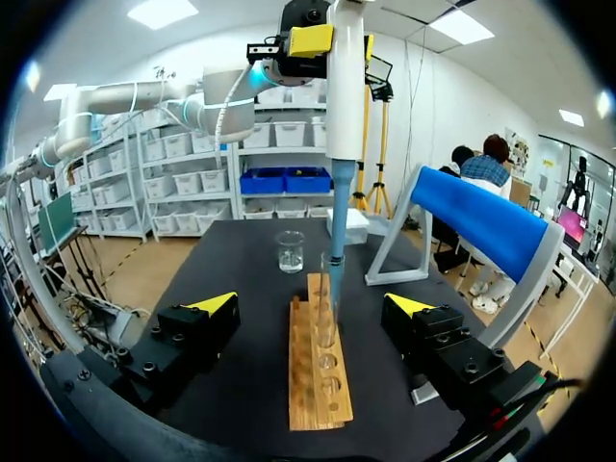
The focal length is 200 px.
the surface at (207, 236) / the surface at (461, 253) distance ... 140.2 centimetres
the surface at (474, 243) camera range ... 18.7 centimetres
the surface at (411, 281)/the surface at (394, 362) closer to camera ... The surface at (394, 362)
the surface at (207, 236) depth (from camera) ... 62.4 centimetres
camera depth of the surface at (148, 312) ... 105.8 centimetres
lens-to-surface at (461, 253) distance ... 105.5 centimetres
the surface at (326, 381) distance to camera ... 16.8 centimetres
